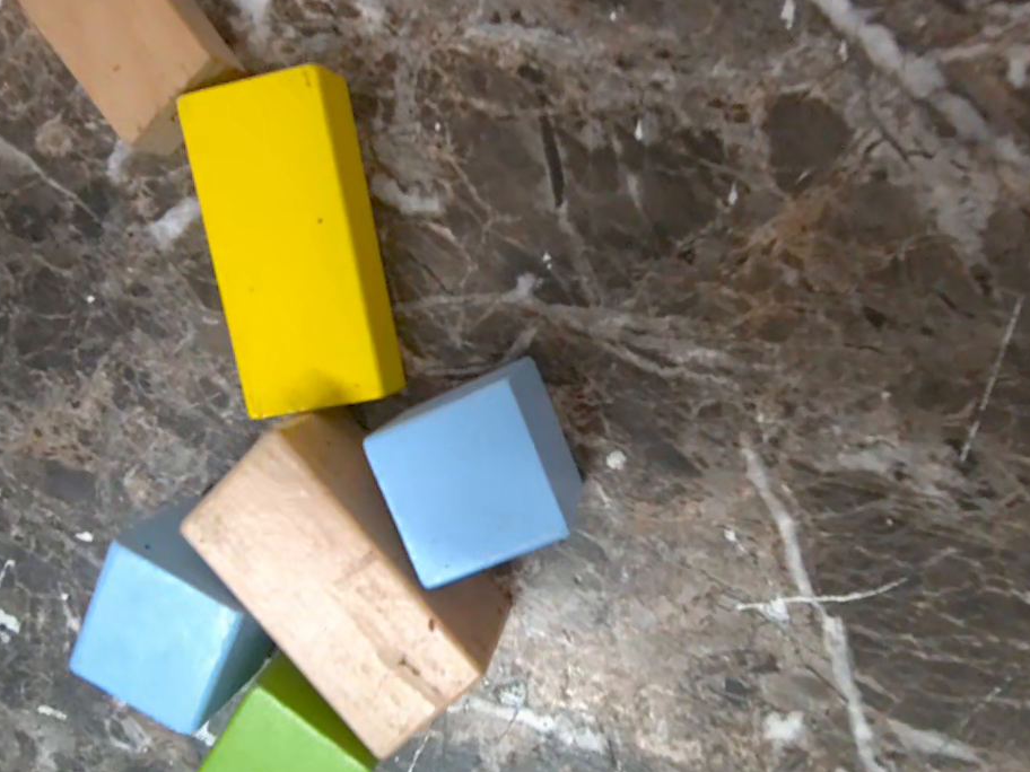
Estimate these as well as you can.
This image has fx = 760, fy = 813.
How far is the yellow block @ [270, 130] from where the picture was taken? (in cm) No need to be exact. 14 centimeters.
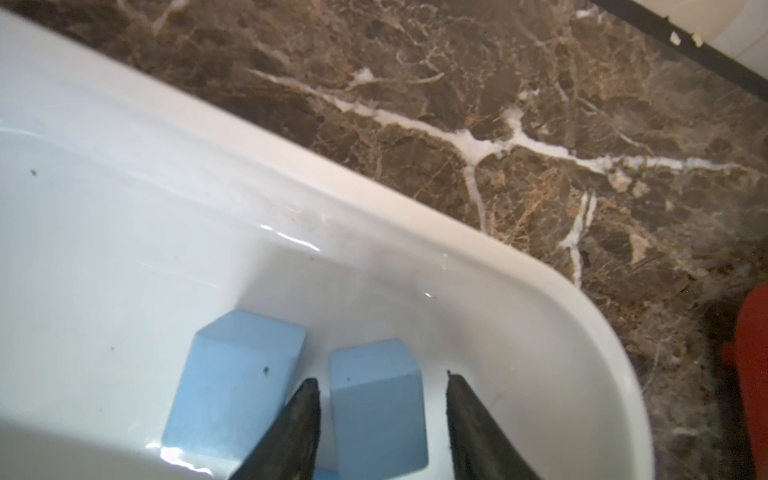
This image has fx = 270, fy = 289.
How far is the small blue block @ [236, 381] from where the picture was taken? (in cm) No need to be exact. 8 centimeters.
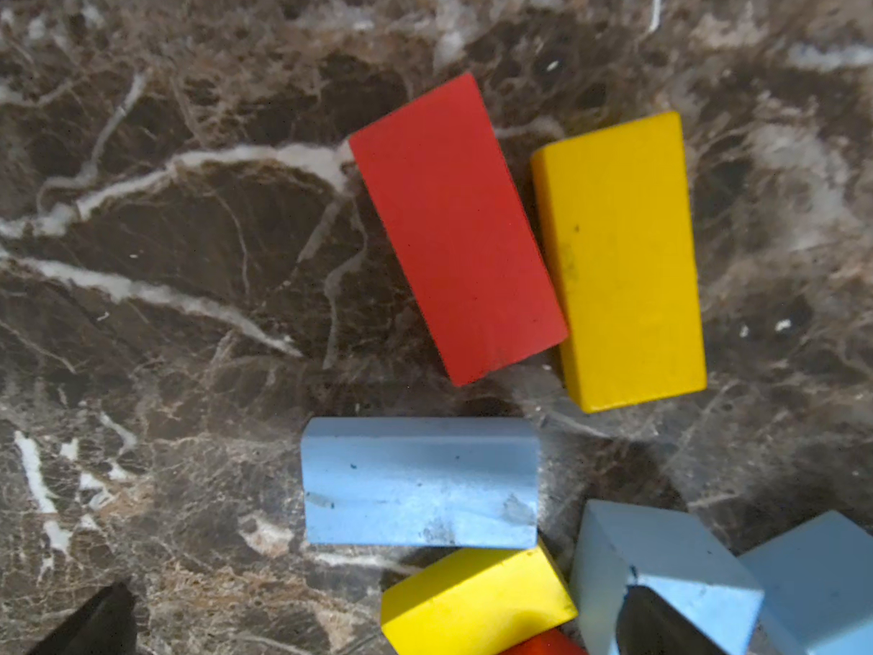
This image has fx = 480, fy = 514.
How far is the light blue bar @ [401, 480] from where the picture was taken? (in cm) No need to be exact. 12 centimeters.
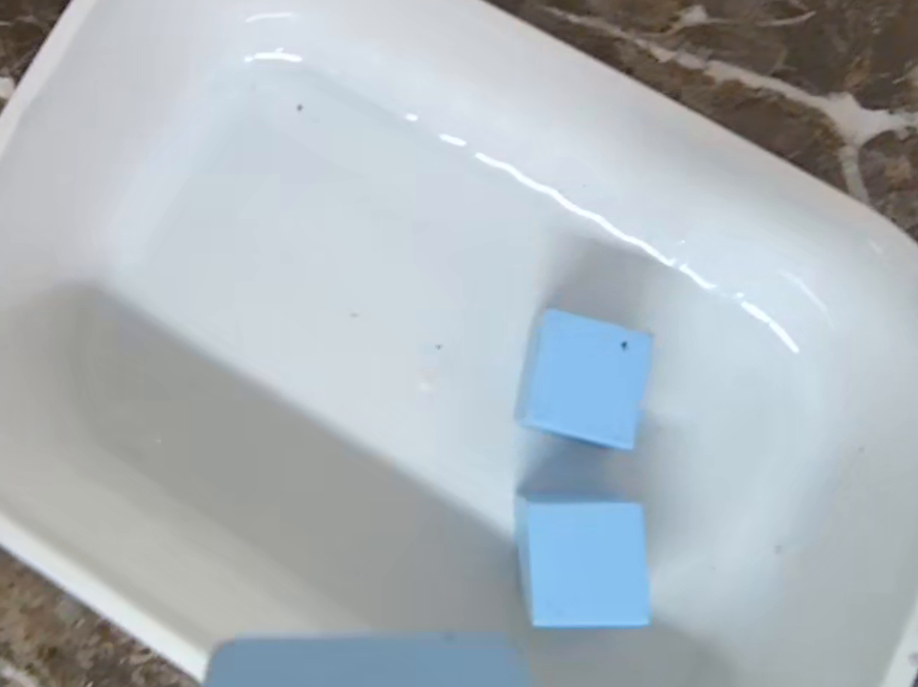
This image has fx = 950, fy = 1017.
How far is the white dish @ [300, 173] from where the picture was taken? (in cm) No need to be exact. 30 centimeters.
